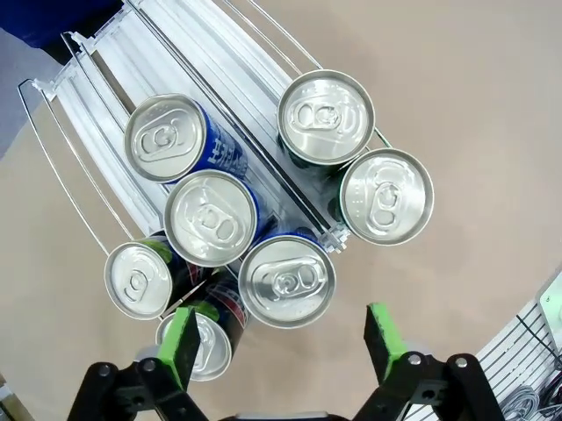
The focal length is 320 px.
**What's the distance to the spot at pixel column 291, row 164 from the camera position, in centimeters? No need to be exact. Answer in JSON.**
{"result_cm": 30}

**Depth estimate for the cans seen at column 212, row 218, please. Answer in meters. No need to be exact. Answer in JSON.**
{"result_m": 0.16}

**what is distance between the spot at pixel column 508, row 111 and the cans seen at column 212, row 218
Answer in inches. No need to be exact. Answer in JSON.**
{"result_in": 14}

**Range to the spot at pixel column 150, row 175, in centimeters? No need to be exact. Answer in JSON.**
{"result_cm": 17}

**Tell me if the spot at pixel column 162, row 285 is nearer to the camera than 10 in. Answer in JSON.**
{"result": true}

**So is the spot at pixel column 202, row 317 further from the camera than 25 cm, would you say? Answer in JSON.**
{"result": false}

